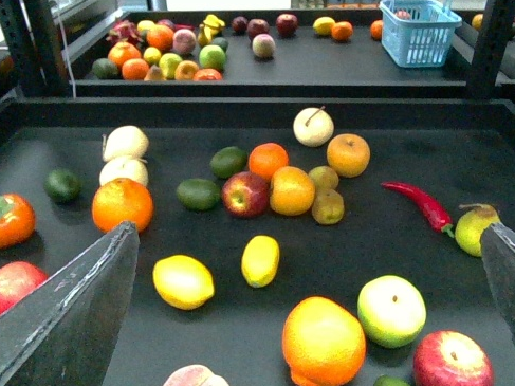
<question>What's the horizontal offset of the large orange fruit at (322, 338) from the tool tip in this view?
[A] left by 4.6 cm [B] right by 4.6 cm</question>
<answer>B</answer>
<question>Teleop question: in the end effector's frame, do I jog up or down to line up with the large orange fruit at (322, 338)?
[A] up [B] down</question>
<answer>B</answer>
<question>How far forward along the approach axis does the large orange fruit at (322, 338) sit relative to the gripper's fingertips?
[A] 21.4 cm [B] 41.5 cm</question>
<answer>A</answer>
